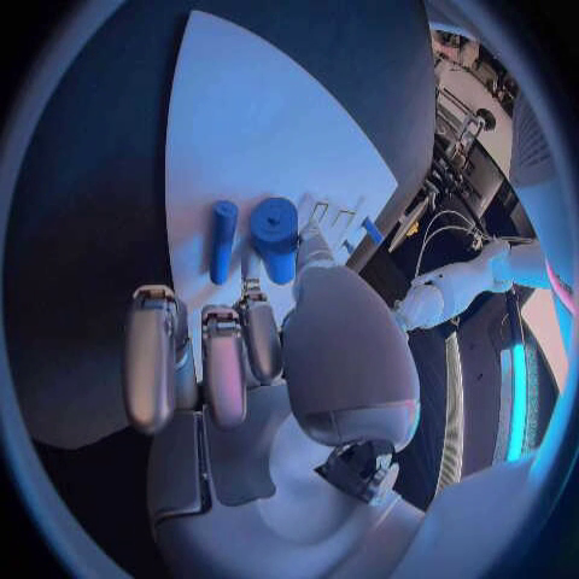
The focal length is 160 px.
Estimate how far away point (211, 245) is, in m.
0.10
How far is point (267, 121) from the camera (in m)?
0.07
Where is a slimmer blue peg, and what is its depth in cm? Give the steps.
Pixel: (222, 239)
Opposite edges: (215, 282), (226, 200)
Apparent size = √((226 − 215)² + (282 − 200)²) = 83 px
Real size ≈ 4.8 cm
Depth = focal length × real size ÷ apparent size = 160 × 4.8 ÷ 83 = 9.3 cm
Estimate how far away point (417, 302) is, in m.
0.31
